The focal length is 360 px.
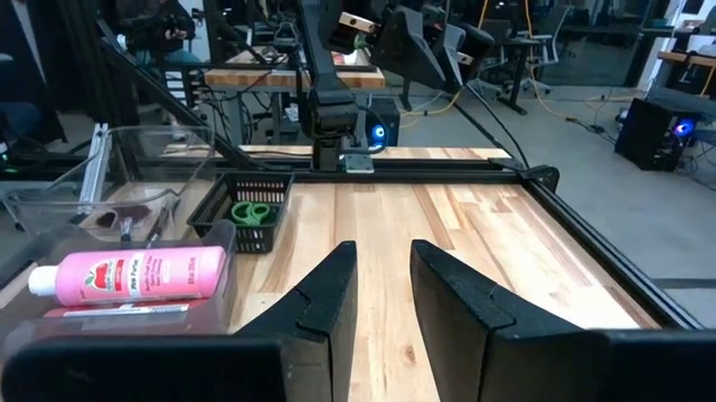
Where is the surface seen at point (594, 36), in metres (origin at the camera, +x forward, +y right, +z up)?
(4.480, 2.956, 2.038)

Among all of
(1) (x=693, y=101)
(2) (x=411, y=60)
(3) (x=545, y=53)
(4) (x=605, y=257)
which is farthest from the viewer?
(3) (x=545, y=53)

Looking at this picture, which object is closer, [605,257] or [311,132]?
[605,257]

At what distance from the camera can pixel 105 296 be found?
0.316m

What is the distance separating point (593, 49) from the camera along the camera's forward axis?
454.6 centimetres

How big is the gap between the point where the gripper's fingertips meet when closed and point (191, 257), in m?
0.283

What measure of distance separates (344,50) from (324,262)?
0.977ft

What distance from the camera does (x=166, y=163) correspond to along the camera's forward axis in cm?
63.7

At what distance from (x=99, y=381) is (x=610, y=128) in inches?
180.65

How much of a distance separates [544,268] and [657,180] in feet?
10.227

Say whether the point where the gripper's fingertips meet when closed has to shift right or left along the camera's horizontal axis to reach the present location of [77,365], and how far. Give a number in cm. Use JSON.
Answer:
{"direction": "left", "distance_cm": 3.8}

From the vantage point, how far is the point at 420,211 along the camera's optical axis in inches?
23.32

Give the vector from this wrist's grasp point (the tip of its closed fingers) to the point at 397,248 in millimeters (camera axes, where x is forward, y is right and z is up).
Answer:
(392, 46, -48)

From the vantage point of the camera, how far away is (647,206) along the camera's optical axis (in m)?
2.421

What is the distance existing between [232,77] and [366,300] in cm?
147.4

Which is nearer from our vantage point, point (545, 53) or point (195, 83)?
point (195, 83)

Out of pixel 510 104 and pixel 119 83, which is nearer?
pixel 119 83

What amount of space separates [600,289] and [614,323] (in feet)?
0.182

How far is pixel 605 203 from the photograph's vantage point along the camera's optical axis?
96.01 inches

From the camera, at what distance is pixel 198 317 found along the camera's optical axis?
31.9 centimetres

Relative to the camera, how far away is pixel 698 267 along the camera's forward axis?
186.1 cm

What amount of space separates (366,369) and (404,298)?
4.00 inches

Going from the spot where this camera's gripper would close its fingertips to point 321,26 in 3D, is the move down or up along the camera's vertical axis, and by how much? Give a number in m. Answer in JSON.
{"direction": "up", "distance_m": 0.175}

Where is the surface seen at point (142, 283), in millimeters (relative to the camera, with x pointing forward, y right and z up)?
(321, -190, -74)

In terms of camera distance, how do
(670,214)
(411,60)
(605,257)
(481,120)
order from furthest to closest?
(481,120), (670,214), (605,257), (411,60)

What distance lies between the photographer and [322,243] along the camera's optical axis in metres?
0.508

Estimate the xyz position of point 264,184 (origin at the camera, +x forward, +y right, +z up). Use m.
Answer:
(0.590, -0.149, 0.025)
